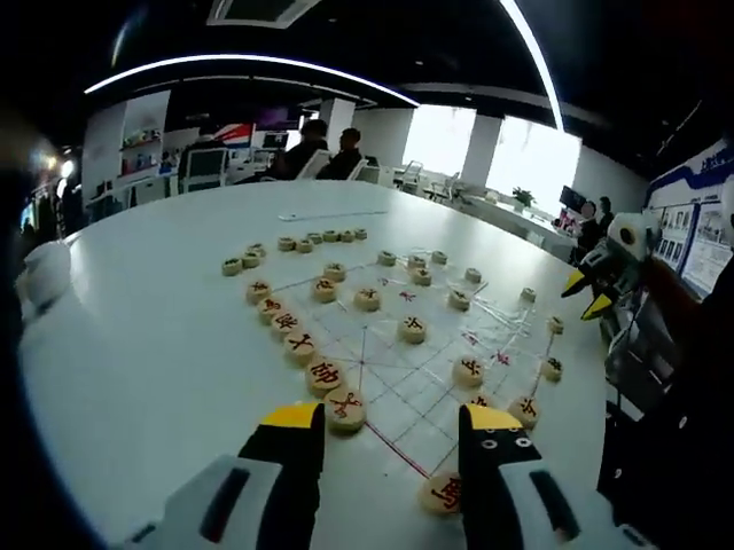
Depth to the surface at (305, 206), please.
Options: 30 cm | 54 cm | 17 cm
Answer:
54 cm
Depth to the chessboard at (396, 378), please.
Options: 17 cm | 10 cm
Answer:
17 cm
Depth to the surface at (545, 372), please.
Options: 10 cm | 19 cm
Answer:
19 cm
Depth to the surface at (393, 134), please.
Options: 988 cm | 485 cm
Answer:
485 cm
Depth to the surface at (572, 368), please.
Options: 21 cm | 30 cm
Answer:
21 cm
